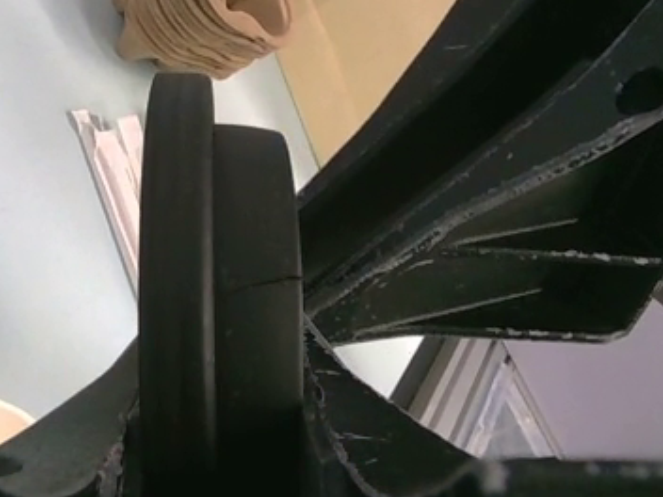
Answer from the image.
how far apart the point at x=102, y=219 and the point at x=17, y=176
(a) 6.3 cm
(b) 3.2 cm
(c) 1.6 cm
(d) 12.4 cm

a

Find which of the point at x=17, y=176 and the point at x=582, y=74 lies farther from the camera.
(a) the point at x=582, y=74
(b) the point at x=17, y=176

b

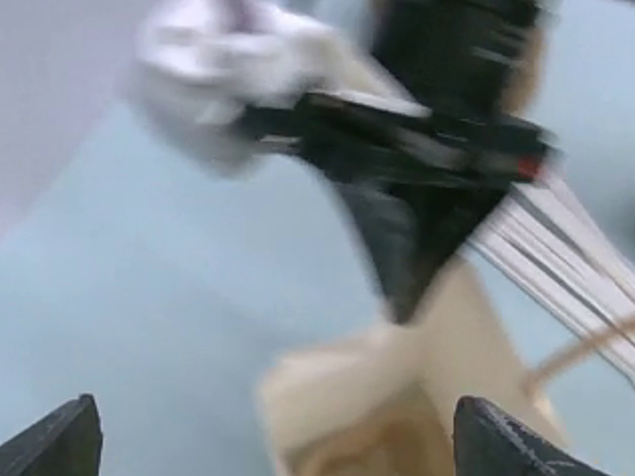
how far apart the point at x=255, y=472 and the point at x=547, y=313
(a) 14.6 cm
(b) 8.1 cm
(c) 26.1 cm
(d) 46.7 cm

c

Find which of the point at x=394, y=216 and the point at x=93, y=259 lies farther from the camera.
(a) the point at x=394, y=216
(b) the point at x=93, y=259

b

